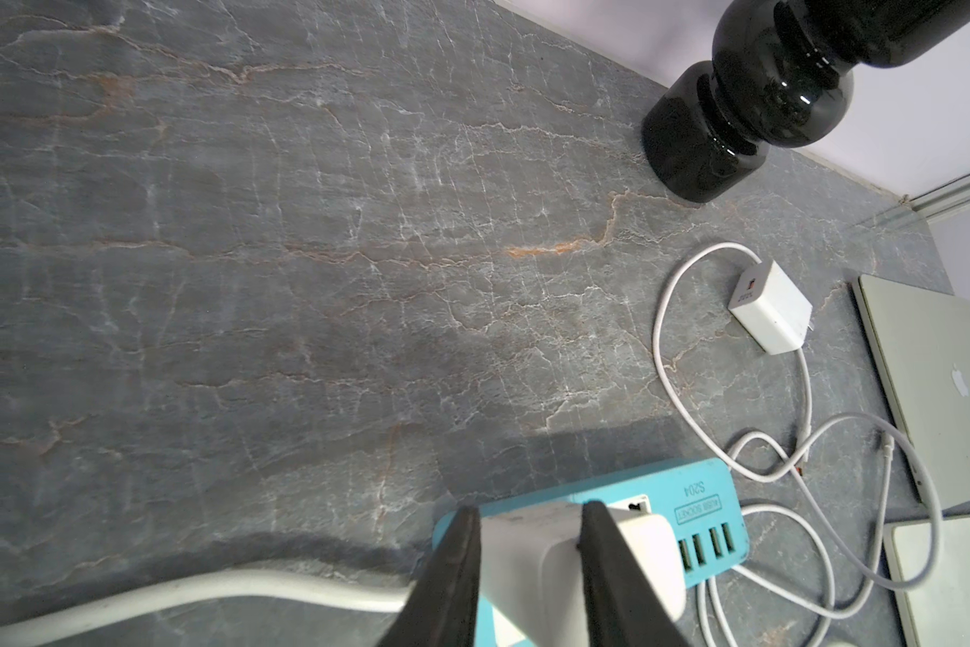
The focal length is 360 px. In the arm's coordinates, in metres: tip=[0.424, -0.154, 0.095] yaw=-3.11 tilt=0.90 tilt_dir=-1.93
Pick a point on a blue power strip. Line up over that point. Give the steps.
Blue power strip: pixel (694, 503)
Going straight down, the gripper lands at: (443, 495)
Offset right in the image ≈ 0.123 m
Offset up in the image ≈ -0.007 m
Image right, in the arm's axes = (cos(yaw), sin(yaw)) = (cos(-3.11), sin(-3.11)) = (-1.000, -0.032)
Image up, in the arm's axes = (-sin(yaw), cos(yaw)) = (0.032, -1.000)
Move = offset right * image right + offset up * image up = 0.123 * (-1.000, -0.032) + (-0.007) * (0.032, -1.000) = (-0.123, 0.003) m
Goal = tip + move = (0.424, -0.154) + (-0.123, 0.003) = (0.301, -0.151) m
Distance to move = sqrt((-0.123)^2 + 0.003^2) = 0.123 m
Lined up before moving (within 0.02 m)? 0.123 >= 0.02, so no
